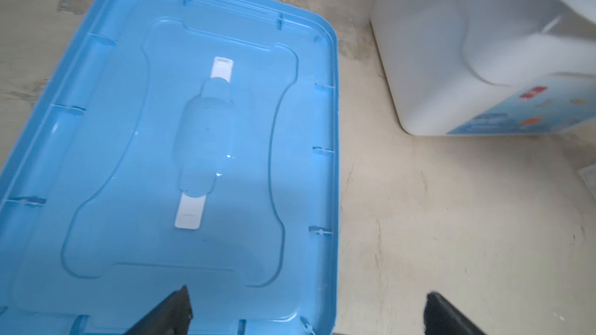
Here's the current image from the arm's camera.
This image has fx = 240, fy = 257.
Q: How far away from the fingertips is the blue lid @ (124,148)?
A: 19.5 cm.
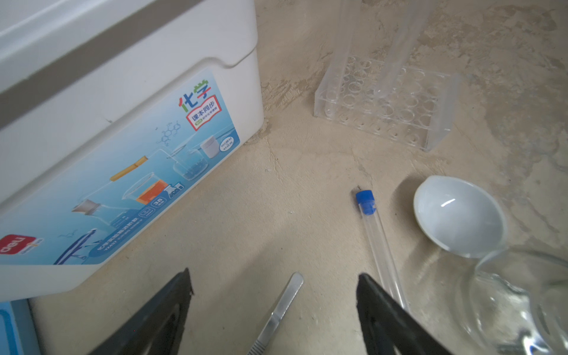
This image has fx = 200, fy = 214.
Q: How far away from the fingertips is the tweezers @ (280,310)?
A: 10.0 cm.
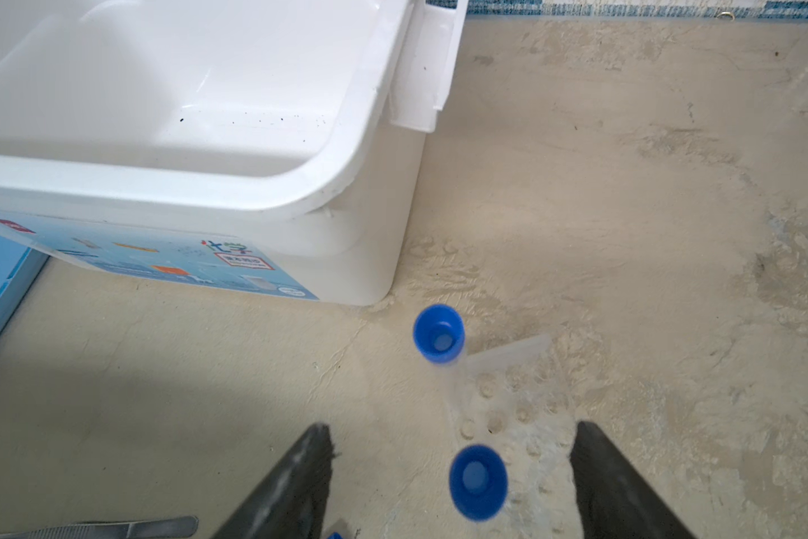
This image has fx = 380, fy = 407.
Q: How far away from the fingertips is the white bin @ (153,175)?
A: 13.7 cm.
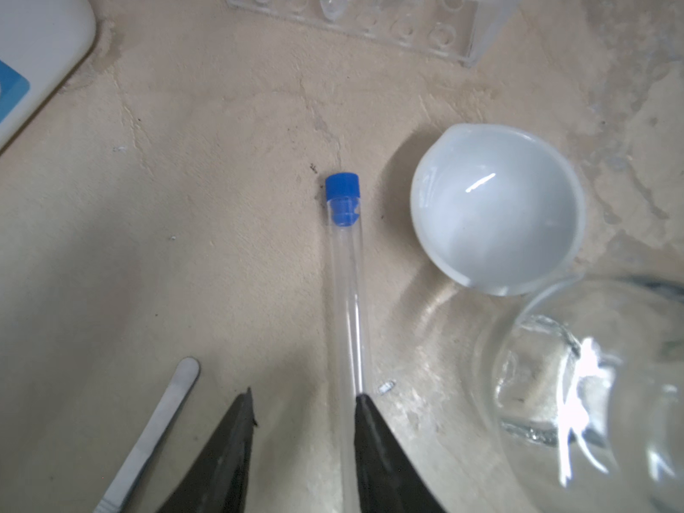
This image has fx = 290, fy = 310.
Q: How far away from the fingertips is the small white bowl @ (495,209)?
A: 11.2 cm.
